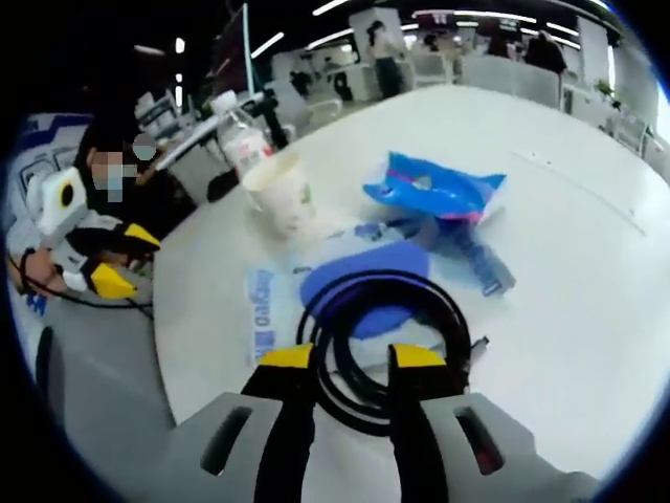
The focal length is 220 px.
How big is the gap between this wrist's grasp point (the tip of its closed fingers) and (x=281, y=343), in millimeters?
71

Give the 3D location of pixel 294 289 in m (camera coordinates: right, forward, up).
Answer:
(-0.045, 0.193, -0.039)

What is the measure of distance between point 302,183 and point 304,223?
0.146 ft

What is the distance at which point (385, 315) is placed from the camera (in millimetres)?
151

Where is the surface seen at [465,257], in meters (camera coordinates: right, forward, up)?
(0.094, 0.157, -0.009)

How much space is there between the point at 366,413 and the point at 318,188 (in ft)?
0.92

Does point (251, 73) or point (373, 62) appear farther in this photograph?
point (373, 62)

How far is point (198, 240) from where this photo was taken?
12.46 inches

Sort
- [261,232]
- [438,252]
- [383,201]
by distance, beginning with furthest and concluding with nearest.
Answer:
[261,232], [383,201], [438,252]

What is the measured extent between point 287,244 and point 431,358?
20.1 centimetres

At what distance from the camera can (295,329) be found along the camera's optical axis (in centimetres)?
16.6

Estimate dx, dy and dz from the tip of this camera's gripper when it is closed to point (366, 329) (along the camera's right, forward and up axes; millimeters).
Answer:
(4, 21, -3)

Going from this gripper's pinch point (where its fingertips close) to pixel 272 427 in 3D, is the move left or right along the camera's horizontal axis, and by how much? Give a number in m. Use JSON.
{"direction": "left", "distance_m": 0.031}

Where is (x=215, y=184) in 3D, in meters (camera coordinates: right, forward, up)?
(-0.272, 0.395, 0.127)

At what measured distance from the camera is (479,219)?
5.46 inches

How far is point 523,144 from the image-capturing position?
282 mm

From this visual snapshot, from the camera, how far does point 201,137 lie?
0.32m

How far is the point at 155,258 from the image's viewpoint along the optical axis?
1.093 ft

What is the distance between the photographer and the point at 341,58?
2.92m

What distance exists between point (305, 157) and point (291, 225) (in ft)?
0.77

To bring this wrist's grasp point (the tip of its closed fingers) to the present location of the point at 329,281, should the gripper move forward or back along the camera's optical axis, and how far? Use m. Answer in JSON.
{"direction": "forward", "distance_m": 0.058}

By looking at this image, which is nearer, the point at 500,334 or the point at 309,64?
the point at 500,334

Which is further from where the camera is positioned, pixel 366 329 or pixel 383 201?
pixel 383 201

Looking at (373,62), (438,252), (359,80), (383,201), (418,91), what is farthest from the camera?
(359,80)

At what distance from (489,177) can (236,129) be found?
0.891ft

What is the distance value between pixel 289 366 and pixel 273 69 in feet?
15.82

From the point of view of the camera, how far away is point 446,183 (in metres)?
0.20
